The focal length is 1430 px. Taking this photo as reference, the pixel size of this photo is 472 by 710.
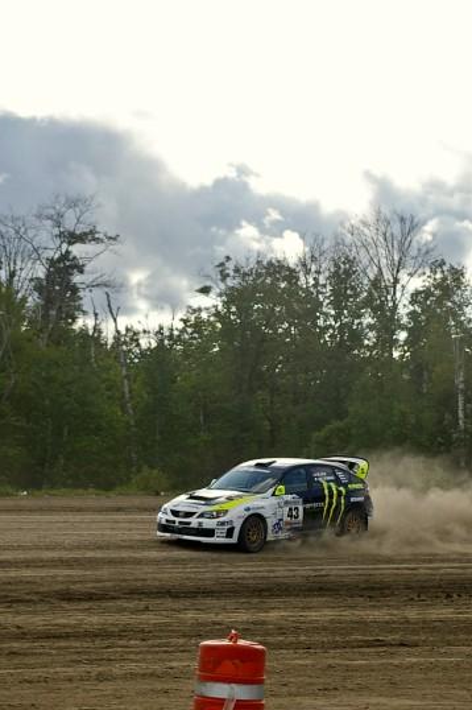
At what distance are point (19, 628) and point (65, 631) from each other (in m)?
0.54

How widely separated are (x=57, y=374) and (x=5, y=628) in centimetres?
4454

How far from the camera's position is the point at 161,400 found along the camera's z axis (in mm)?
63384

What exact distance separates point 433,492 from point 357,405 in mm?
29610

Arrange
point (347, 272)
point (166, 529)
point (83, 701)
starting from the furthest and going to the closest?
point (347, 272) > point (166, 529) > point (83, 701)

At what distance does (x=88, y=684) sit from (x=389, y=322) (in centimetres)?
5928

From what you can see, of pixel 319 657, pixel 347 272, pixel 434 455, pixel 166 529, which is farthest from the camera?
pixel 347 272

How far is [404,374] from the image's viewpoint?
6568 centimetres

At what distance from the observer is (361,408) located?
206 feet

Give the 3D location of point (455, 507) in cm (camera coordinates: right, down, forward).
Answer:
(499, 346, 3253)

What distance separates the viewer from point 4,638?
15.6 m

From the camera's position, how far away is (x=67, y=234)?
7035 cm

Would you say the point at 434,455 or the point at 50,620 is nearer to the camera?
the point at 50,620

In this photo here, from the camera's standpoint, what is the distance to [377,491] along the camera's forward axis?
33.5m

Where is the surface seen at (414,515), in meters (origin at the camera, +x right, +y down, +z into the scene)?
(3.96, 3.55, 31.69)

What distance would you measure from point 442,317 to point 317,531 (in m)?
43.2

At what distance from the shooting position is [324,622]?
690 inches

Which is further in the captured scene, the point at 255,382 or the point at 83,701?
the point at 255,382

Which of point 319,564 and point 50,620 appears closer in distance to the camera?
point 50,620

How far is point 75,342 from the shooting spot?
7058 centimetres

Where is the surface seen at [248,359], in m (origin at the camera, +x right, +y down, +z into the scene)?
(0.59, 0.22, 66.89)

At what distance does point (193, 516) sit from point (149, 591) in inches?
237

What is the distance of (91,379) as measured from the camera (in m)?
62.0
